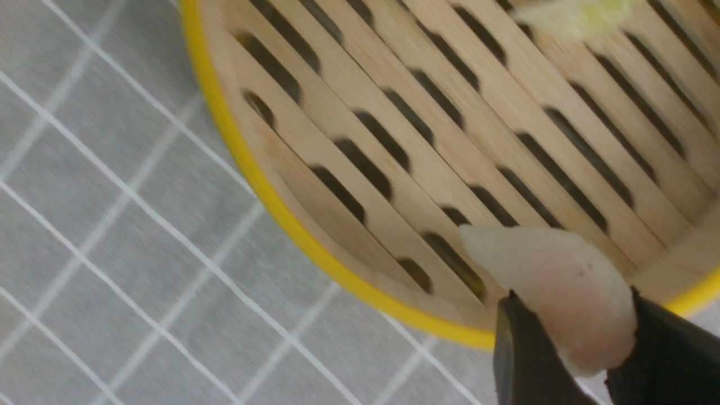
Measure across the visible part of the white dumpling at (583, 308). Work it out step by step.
Real span ≈ 3.5 cm
Edges: (513, 228), (626, 358)
Span in pixels = sqrt((626 - 513)^2 + (358 - 228)^2) = 172 px
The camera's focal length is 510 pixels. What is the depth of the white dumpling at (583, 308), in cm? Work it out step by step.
Distance = focal length * real span / span in pixels = 510 * 3.5 / 172 = 10.4 cm
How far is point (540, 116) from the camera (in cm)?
20.2
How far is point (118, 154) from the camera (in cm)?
23.5
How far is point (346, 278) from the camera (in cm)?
17.7
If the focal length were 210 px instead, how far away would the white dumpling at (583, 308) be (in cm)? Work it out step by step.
Distance = focal length * real span / span in pixels = 210 * 3.5 / 172 = 4.3 cm
